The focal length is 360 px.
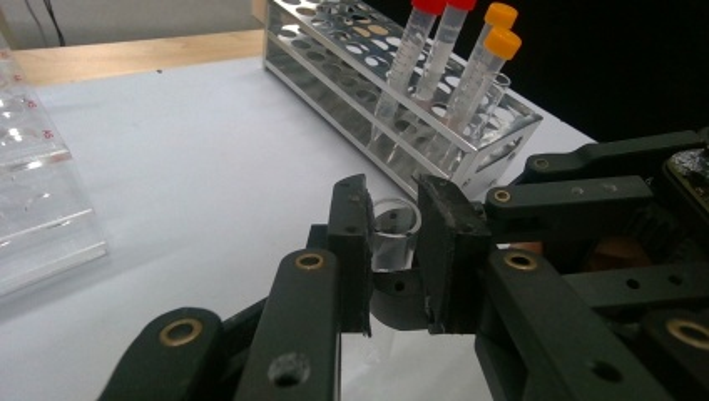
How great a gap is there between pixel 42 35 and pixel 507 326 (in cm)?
171.9

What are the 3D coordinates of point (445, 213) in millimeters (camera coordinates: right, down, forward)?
(22, 3, 87)

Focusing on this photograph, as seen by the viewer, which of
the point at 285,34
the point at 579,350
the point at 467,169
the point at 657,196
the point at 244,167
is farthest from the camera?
the point at 285,34

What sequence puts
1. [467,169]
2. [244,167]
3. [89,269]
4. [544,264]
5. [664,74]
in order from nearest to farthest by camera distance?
[544,264]
[89,269]
[467,169]
[244,167]
[664,74]

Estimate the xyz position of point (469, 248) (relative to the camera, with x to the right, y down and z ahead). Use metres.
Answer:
(0.025, 0.010, 0.078)

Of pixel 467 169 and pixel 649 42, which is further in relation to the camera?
pixel 649 42

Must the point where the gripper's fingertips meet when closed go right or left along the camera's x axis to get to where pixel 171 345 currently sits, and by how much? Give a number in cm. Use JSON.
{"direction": "left", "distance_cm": 3.8}

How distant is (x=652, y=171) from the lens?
12.3 centimetres

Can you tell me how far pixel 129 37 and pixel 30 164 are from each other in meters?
1.910

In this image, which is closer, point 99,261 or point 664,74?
point 99,261

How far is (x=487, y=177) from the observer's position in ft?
0.972

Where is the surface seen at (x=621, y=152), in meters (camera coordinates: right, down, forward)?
(0.090, -0.016, 0.121)

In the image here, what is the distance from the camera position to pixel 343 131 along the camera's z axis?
0.316 metres

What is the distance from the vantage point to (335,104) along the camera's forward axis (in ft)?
1.053

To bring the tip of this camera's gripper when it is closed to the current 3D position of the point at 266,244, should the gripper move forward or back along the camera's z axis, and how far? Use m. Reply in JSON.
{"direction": "forward", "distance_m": 0.115}

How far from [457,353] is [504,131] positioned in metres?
0.152

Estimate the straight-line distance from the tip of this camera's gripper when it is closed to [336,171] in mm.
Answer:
185

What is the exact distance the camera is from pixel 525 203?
0.121 meters

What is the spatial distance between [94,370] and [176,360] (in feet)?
0.491

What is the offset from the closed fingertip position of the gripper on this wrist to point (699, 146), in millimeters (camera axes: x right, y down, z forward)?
(103, -25, 4)

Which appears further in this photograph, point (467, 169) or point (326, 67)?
point (326, 67)

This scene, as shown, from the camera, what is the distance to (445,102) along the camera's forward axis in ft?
0.858

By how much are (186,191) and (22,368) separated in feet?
0.398

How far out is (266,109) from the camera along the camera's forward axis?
1.080ft

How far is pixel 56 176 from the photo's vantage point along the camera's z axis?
0.517 ft

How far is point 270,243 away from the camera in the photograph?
230 mm

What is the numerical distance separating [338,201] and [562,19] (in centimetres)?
102.4
